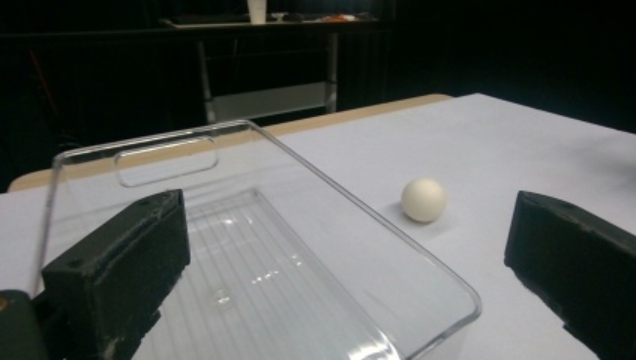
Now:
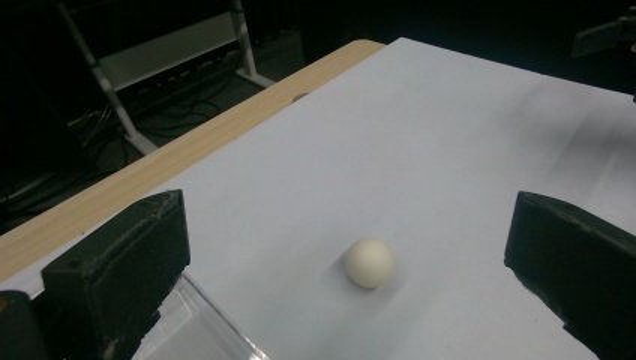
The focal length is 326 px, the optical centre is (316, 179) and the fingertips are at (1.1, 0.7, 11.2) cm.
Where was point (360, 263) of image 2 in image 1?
[415, 195]
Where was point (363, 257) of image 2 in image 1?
[418, 190]
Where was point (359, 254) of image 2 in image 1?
[415, 187]
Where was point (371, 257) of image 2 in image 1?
[425, 191]
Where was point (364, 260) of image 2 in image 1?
[418, 193]
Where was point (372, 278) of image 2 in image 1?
[425, 211]
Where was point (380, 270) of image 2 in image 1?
[433, 205]
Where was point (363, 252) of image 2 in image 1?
[419, 186]
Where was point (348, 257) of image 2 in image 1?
[406, 191]
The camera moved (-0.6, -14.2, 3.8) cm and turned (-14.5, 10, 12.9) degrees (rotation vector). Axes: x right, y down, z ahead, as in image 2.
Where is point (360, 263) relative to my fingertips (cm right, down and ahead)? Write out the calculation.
Match in image 1: (415, 195)
Lens distortion: small
Without the rotation = (415, 195) rotated by (14.5, -10, -12.9) degrees = (349, 97)
Parallax in y = 97 - 263 = -166 px
Pixels from centre = 97 - 179 = -82 px
Depth = (focal length * move down - pixels from centre * move ahead) / parallax = (326 * (-14.2) - (-82) * 3.8) / (-166) = (-4629.2 - (-311.6)) / (-166) = -4317.6 / (-166) = 26.0 cm
Right of the camera = (x - centre x) * depth / focal length = (360 - 316) * 26.0 / 326 = 3.5 cm
Down from the camera = (y - centre y) * depth / focal length = (263 - 179) * 26.0 / 326 = 6.7 cm
From the fingertips = (right, down, depth) - fingertips = (3.5, 6.7, 26.0) - (1.1, 0.7, 11.2) = (2.4, 6.0, 14.8) cm
Is that point where the fingertips would close? no
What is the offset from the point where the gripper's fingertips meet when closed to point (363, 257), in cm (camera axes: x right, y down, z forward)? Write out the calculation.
Match in image 1: (418, 190)
Lens distortion: small
Without the rotation = (418, 190) rotated by (14.5, -10, -12.9) degrees = (351, 91)
Parallax in y = 91 - 257 = -166 px
Pixels from centre = 91 - 179 = -88 px
Depth = (focal length * move down - pixels from centre * move ahead) / parallax = (326 * (-14.2) - (-88) * 3.8) / (-166) = (-4629.2 - (-334.4)) / (-166) = -4294.8 / (-166) = 25.9 cm
Right of the camera = (x - centre x) * depth / focal length = (363 - 316) * 25.9 / 326 = 3.7 cm
Down from the camera = (y - centre y) * depth / focal length = (257 - 179) * 25.9 / 326 = 6.2 cm
From the fingertips = (right, down, depth) - fingertips = (3.7, 6.2, 25.9) - (1.1, 0.7, 11.2) = (2.6, 5.5, 14.7) cm
Is that point where the fingertips would close? no
